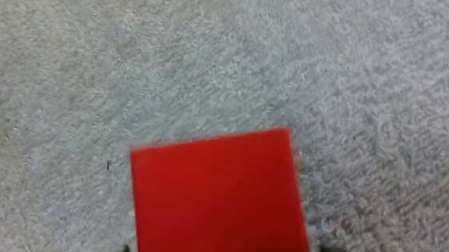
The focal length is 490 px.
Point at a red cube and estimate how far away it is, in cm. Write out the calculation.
Position in the image: (221, 233)
Endpoints: (138, 234), (302, 213)
Span in pixels = √((302 - 138)² + (234 - 213)²) = 165 px
Actual span ≈ 3.6 cm
Depth = focal length × actual span / span in pixels = 490 × 3.6 / 165 = 10.7 cm
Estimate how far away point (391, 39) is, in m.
0.20
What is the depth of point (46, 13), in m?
0.22
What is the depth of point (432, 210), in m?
0.18
